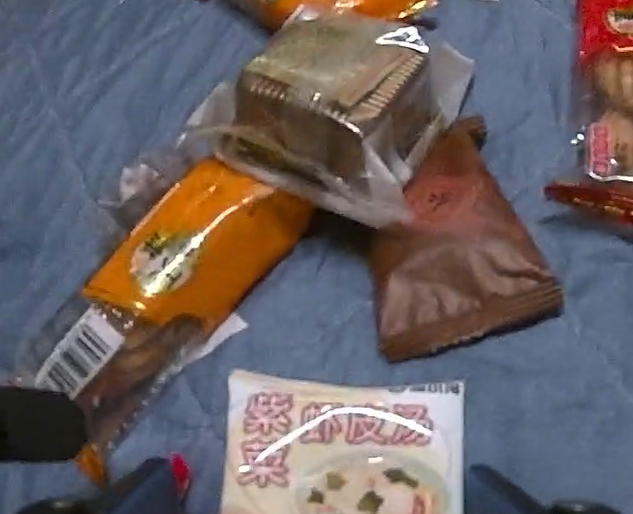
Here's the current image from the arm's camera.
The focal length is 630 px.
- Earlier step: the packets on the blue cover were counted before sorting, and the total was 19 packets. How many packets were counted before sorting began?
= The count before sorting was 19 packets.
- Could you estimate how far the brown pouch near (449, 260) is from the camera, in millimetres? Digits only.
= 189
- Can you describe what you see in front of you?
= Several packaged foods are lying on a blue quilted cloth. A clear-wrapped block-shaped item rests near an orange snack bag and a brown pouch, with a pale packet printed with pink Chinese characters at the bottom. Parts of a red package and another orange one show at the edges.
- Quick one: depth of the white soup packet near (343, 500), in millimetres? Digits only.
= 151
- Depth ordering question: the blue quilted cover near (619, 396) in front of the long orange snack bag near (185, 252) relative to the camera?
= Yes.
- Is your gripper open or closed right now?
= It looks open.
